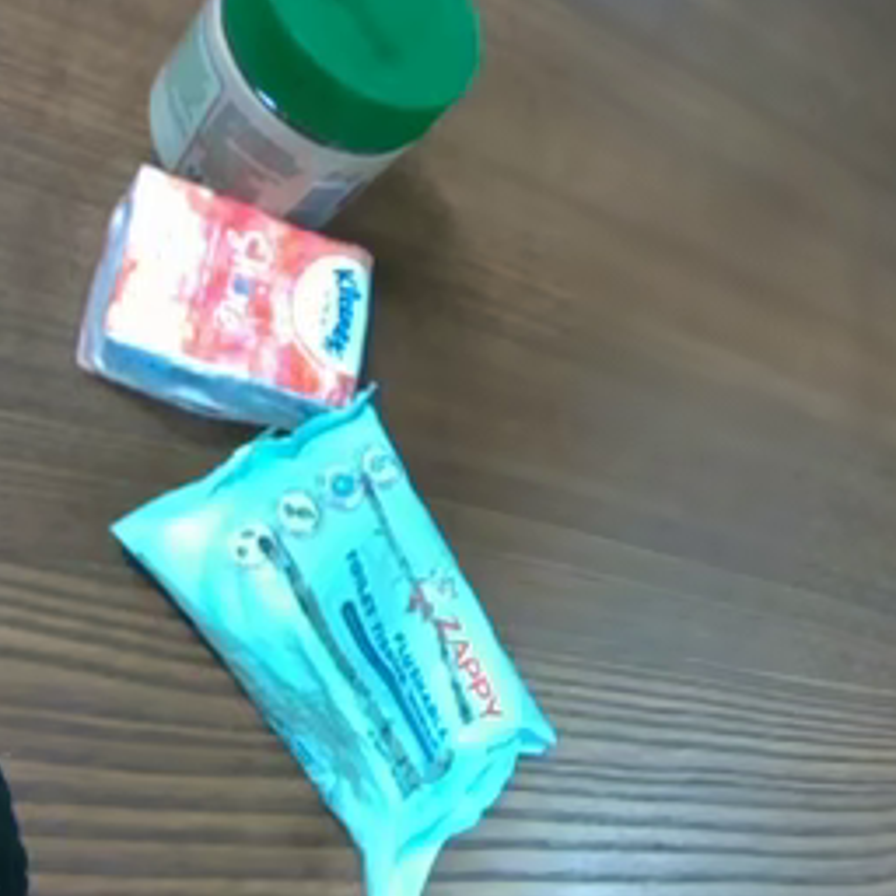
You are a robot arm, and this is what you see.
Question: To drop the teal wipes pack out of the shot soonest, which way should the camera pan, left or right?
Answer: Right

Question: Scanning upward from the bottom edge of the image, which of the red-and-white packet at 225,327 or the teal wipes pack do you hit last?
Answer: The red-and-white packet

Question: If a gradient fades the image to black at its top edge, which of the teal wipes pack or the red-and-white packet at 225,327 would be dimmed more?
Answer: The red-and-white packet

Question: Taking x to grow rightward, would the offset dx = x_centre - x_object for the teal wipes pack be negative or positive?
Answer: Positive

